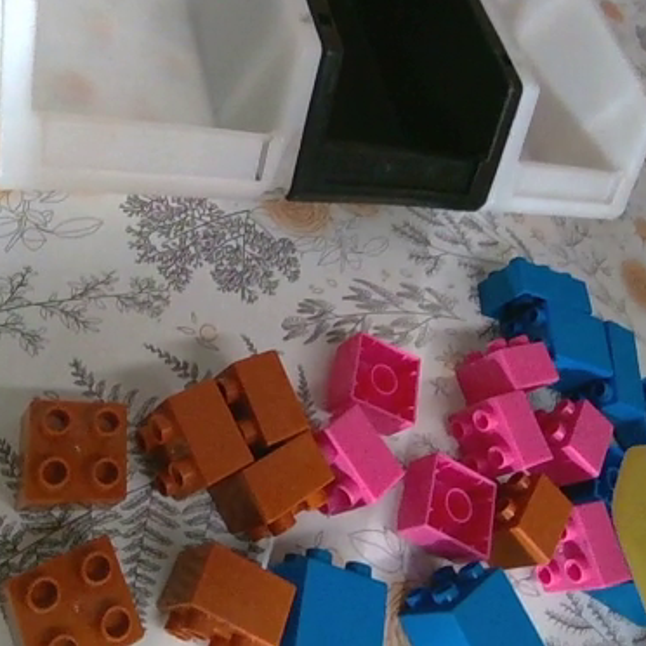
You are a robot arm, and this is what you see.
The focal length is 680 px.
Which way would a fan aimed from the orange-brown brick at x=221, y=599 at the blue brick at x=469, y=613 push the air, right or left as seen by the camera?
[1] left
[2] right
[2] right
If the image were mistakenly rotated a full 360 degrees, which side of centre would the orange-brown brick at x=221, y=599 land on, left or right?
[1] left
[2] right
[1] left
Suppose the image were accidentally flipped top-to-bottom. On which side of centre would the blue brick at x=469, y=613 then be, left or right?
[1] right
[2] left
[1] right
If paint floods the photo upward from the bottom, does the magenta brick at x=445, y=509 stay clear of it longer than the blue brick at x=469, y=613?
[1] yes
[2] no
[1] yes
